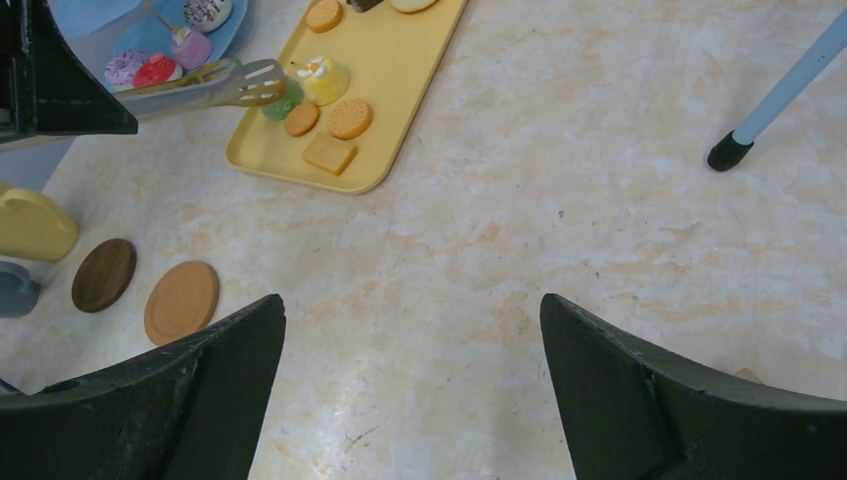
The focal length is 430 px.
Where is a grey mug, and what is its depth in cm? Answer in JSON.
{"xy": [19, 289], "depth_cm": 50.9}
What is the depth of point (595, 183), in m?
0.341
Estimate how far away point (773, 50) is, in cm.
33.4
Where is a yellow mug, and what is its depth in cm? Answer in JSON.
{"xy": [39, 232], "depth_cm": 50.8}
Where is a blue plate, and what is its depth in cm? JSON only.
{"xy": [145, 37], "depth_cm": 65.9}
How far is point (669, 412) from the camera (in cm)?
7.3
